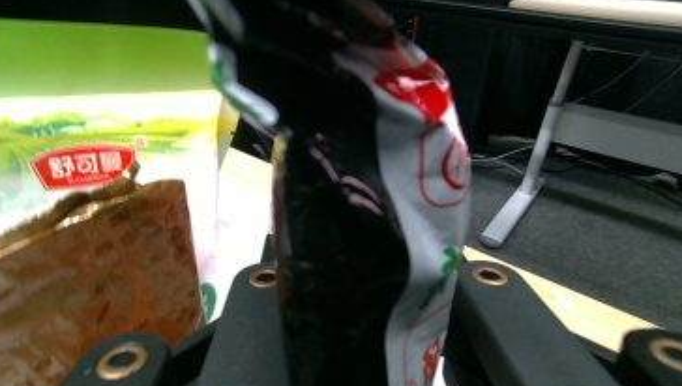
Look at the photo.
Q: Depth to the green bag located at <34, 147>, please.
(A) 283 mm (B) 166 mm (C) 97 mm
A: B
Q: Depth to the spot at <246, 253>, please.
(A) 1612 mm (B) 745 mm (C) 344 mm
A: C
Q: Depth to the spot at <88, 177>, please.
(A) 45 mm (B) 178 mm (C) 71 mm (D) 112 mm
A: B
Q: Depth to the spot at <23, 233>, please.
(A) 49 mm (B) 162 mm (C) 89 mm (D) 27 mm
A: C
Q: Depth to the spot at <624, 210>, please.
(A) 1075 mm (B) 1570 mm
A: B
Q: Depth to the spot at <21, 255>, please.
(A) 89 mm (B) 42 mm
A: A
